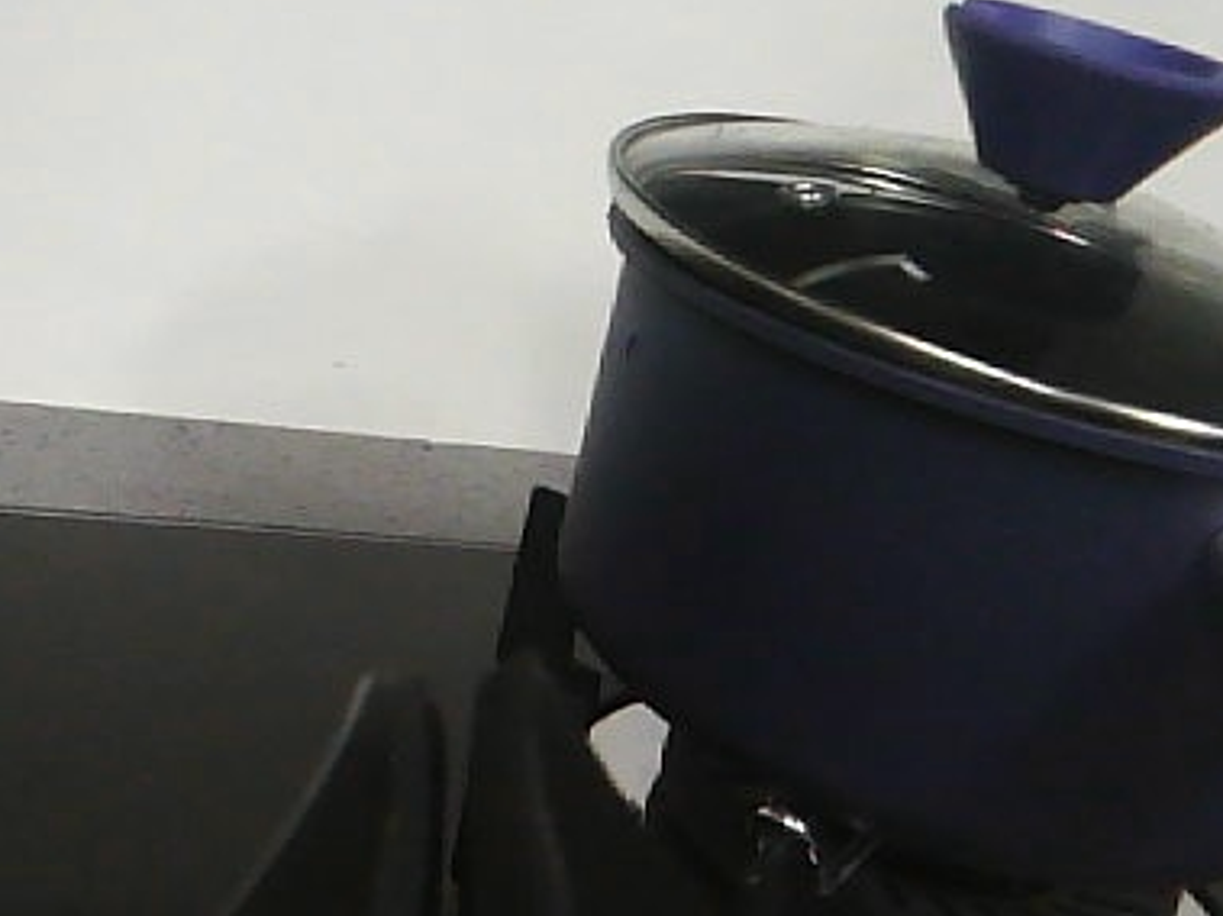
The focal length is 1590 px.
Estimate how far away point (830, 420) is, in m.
0.264
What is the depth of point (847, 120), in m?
0.583
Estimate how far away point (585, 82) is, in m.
0.558
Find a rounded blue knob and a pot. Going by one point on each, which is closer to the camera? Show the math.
Rounded blue knob: pixel (1082, 108), depth ≈ 28.4 cm
Pot: pixel (1011, 511), depth ≈ 25.1 cm
Compare the depths: 25.1 < 28.4
Closer: pot
